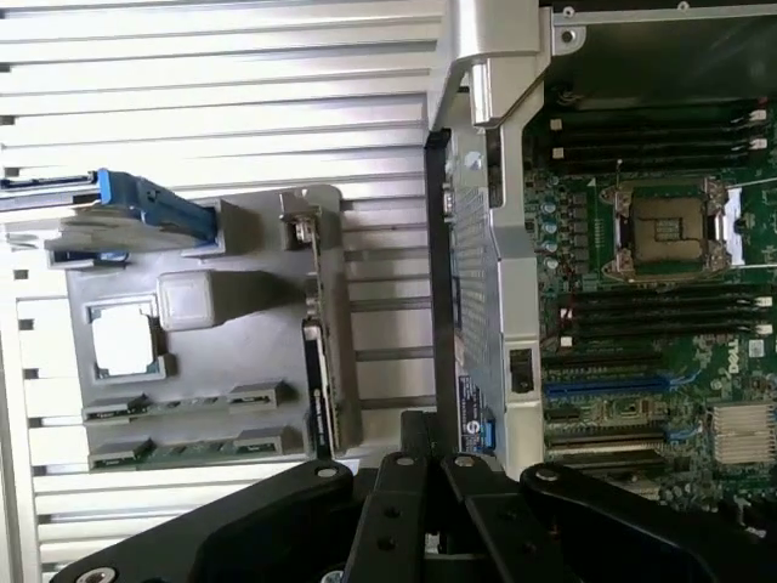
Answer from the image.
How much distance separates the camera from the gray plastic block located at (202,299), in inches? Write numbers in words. nine inches
